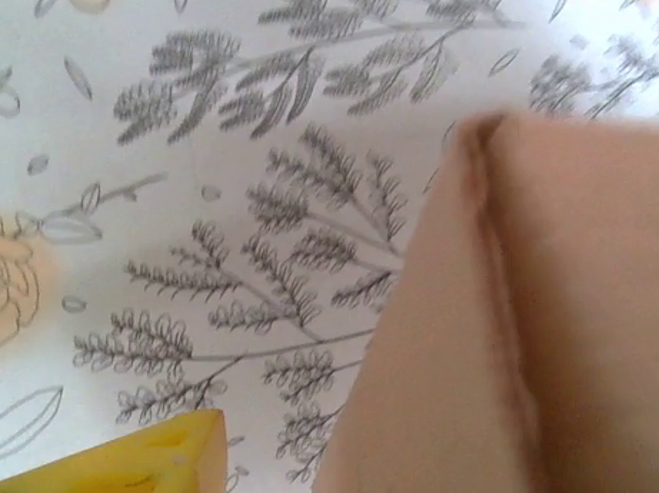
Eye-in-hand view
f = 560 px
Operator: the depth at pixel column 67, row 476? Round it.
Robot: 7 cm
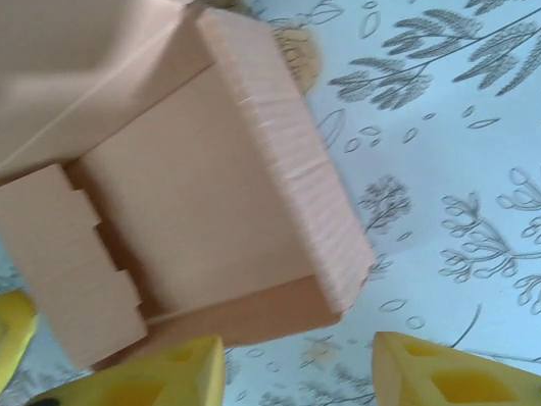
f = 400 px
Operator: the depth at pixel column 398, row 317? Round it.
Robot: 16 cm
